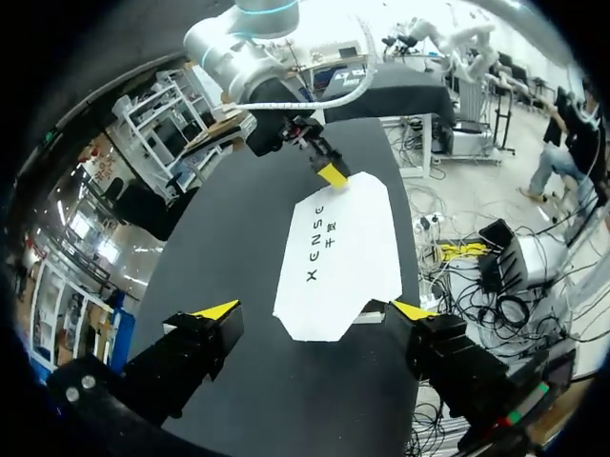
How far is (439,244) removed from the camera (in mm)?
986

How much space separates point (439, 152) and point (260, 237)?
1599 mm

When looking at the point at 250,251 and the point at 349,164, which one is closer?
the point at 250,251

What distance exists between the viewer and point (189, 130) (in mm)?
2514

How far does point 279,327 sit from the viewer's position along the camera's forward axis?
11.04 inches

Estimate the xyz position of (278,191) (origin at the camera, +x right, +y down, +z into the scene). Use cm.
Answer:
(-8.7, -10.8, 48.5)

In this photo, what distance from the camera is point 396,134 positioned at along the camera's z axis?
5.906 feet

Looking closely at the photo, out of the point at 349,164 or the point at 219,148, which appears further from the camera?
the point at 219,148

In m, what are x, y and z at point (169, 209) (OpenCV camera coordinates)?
(-1.321, -0.234, 1.480)

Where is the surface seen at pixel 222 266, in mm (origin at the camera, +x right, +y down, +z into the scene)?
(-197, 66, 399)

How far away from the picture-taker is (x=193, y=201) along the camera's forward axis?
0.66 metres

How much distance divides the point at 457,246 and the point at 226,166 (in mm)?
1242

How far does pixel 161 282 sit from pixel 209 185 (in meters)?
0.41

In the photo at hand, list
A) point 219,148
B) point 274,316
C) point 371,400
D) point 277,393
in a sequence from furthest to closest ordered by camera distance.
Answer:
point 219,148 > point 274,316 > point 277,393 > point 371,400

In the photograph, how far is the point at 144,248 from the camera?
2.26 metres

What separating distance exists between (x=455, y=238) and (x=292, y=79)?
13.569 ft

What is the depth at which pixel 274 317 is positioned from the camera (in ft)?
0.96

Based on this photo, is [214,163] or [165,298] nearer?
[165,298]

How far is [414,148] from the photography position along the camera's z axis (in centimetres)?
156.5

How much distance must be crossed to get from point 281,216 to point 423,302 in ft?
2.71

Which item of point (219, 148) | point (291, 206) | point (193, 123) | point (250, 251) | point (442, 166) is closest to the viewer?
point (250, 251)

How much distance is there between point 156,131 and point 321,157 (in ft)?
10.05

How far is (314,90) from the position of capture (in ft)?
10.47
